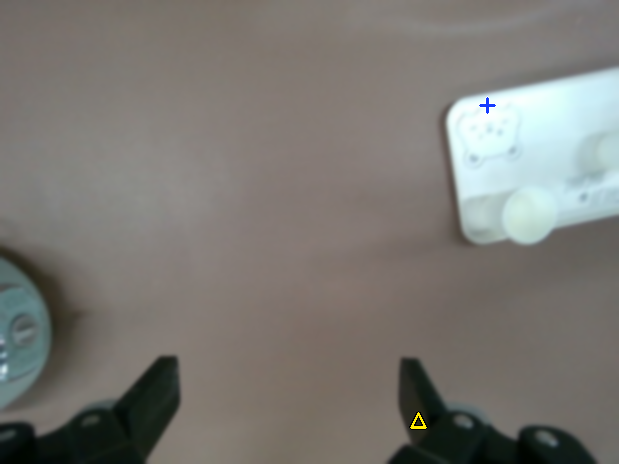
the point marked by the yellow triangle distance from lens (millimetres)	123
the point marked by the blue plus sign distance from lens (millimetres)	564
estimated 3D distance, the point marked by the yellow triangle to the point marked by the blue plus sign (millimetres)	561
